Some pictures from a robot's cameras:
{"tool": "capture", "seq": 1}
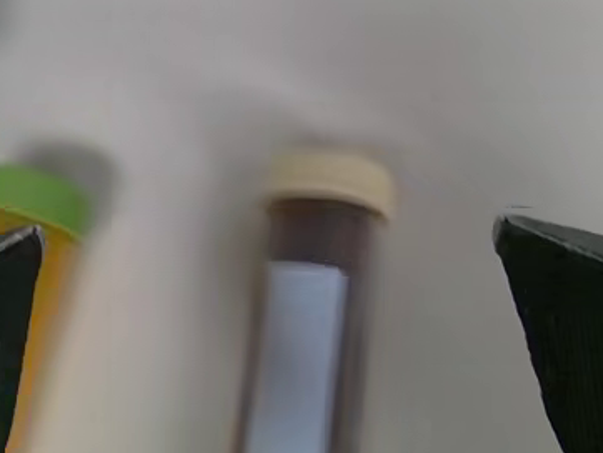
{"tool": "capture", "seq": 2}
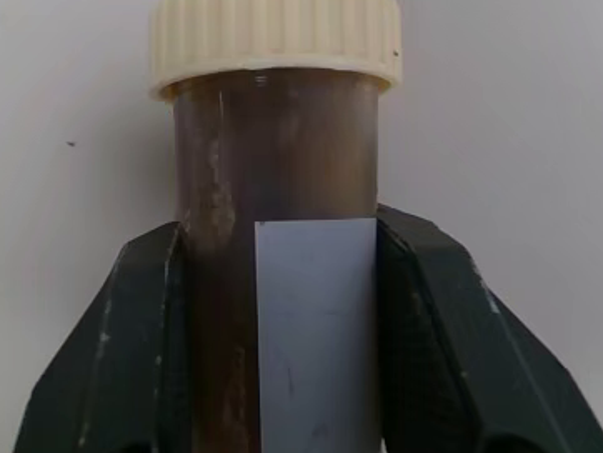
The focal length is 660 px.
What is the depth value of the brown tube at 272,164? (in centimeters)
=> ~7.6 centimeters.
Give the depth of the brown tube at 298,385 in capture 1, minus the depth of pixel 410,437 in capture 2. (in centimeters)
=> 7.3 centimeters.
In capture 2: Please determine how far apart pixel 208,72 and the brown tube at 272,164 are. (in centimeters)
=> ~1.3 centimeters.
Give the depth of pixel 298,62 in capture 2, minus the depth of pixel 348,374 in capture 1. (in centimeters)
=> -7.8 centimeters.
